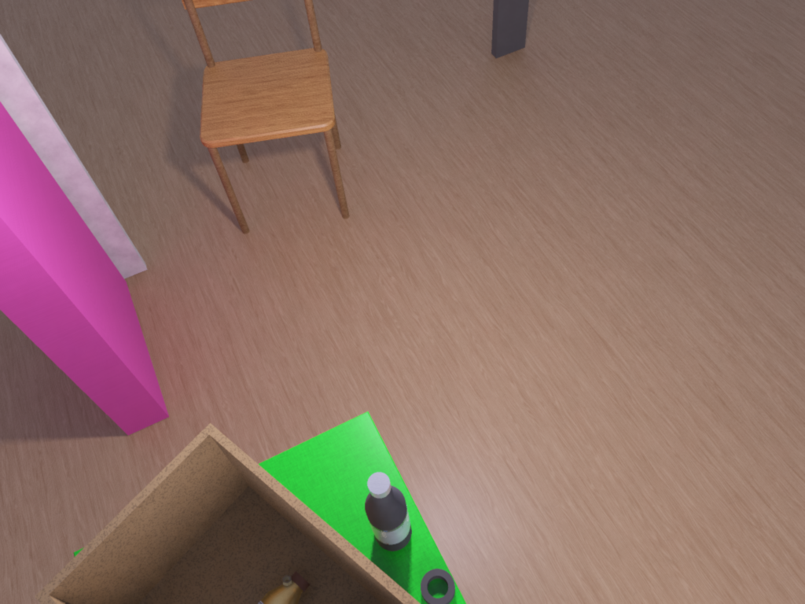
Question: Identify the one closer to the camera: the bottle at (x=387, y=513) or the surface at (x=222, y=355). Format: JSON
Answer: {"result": "bottle at (x=387, y=513)"}

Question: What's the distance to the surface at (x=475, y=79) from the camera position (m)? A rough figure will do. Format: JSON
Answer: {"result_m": 3.0}

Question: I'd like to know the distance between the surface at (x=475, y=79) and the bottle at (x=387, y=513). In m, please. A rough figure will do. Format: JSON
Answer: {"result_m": 2.4}

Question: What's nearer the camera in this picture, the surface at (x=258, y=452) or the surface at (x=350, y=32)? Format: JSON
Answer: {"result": "surface at (x=258, y=452)"}

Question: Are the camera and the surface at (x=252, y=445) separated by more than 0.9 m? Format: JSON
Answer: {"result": true}

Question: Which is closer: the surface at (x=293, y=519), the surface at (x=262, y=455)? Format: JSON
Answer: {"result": "surface at (x=293, y=519)"}

